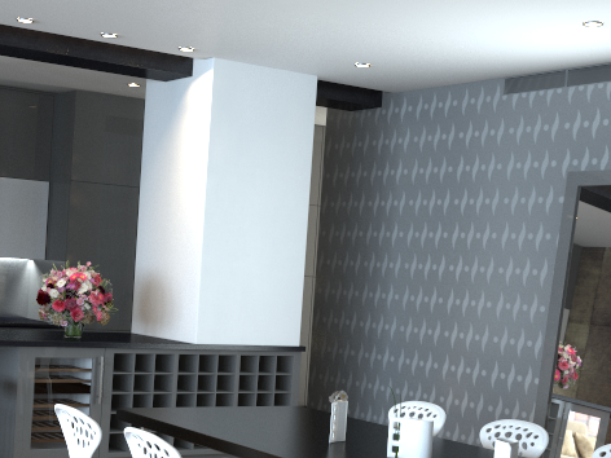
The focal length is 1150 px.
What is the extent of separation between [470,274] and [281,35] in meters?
2.42

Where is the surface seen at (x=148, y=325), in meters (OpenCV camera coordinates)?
(-1.22, 0.74, 8.81)

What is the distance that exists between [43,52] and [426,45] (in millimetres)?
2574

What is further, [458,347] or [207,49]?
[458,347]

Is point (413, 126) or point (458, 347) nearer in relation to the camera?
point (458, 347)

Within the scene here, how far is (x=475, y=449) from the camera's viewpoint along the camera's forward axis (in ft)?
17.6

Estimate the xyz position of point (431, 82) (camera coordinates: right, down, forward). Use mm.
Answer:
(940, -1099, 8906)

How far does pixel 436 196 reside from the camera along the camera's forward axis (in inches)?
355

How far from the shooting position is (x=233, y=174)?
27.6ft

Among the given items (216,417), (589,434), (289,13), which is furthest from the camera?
(589,434)

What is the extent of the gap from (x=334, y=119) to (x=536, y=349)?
3008 mm

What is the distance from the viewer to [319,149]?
38.5 ft

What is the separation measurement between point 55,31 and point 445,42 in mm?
2550

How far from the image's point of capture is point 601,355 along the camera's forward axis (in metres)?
7.51

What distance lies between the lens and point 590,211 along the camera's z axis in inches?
307

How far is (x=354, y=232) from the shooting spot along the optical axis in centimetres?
978

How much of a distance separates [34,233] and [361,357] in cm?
320

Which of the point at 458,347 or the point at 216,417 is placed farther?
the point at 458,347

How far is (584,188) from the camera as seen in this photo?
786cm

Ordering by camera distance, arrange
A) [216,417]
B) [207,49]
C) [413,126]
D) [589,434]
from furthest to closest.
[413,126], [207,49], [589,434], [216,417]

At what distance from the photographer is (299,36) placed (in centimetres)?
746

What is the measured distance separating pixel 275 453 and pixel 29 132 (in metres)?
6.24

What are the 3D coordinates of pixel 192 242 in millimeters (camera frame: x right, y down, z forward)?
(-828, 98, 8373)
